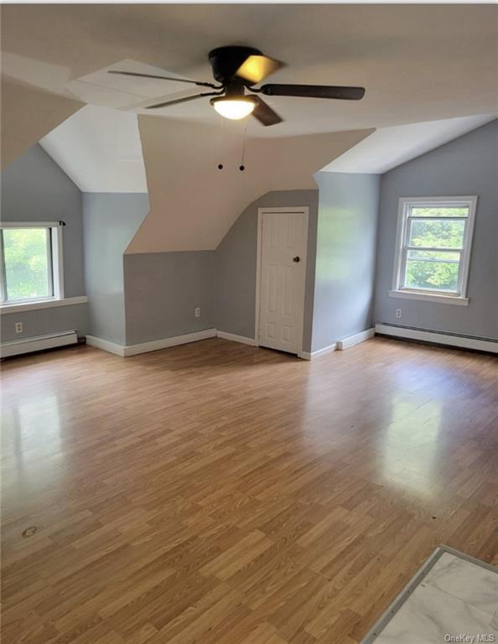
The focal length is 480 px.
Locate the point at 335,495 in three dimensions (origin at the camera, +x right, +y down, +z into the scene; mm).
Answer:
(534, 1071, 2969)

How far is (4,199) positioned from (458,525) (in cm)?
514

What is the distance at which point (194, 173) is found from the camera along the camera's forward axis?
4.95 metres

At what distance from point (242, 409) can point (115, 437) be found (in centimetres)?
112

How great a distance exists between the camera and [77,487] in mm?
2992

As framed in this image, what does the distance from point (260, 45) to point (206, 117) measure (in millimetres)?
1683

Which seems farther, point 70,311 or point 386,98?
point 70,311

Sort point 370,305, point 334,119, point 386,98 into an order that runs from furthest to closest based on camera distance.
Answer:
point 370,305
point 334,119
point 386,98

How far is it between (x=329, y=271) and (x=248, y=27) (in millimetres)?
3791

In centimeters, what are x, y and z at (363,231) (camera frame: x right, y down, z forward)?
(149, -118, 629)

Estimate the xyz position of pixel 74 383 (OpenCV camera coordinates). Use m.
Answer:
(-1.73, 0.61, 4.76)

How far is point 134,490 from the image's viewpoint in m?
2.98

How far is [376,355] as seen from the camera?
5.98 m

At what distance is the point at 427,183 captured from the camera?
612cm

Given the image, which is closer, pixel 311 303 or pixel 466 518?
pixel 466 518

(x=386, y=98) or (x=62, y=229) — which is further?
(x=62, y=229)

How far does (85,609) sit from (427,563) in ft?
5.31

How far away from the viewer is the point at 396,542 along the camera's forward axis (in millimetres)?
2551

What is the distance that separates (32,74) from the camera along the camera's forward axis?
9.23 ft

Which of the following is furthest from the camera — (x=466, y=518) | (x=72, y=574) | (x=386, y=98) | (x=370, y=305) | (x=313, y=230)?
(x=370, y=305)

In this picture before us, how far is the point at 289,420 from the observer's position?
4.05 metres

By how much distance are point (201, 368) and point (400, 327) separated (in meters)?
2.97

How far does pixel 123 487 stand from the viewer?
9.86 feet
